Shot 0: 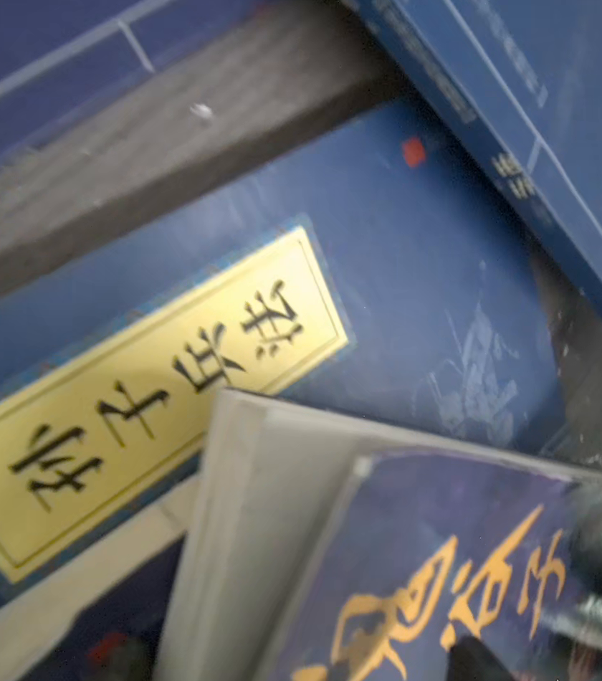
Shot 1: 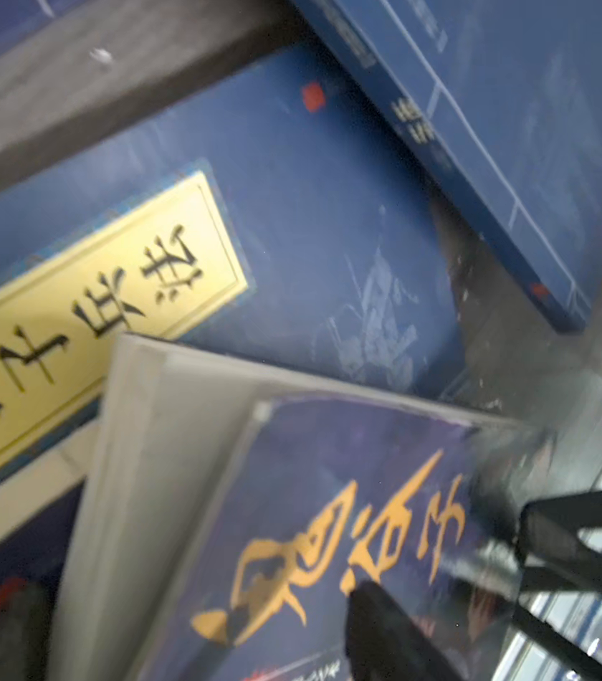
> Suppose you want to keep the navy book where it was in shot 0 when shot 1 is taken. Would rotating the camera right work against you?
yes
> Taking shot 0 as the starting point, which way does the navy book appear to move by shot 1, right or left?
left
